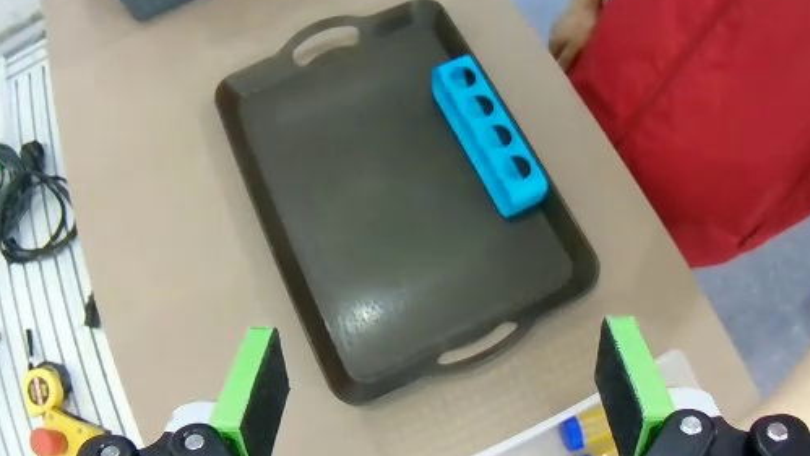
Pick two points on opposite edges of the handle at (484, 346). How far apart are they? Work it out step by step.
Actual size ≈ 8.8 cm
Endpoints: (441, 369), (525, 326)
Apparent size = √((525 - 441)² + (369 - 326)²) = 94 px
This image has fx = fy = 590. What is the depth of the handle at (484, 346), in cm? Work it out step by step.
Distance = focal length · actual size / apparent size = 590 · 8.8 / 94 = 55.2 cm
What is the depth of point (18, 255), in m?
0.71
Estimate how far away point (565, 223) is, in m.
0.58
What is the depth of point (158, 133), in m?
0.65
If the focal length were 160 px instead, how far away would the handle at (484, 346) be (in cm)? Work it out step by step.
Distance = focal length · actual size / apparent size = 160 · 8.8 / 94 = 15.0 cm
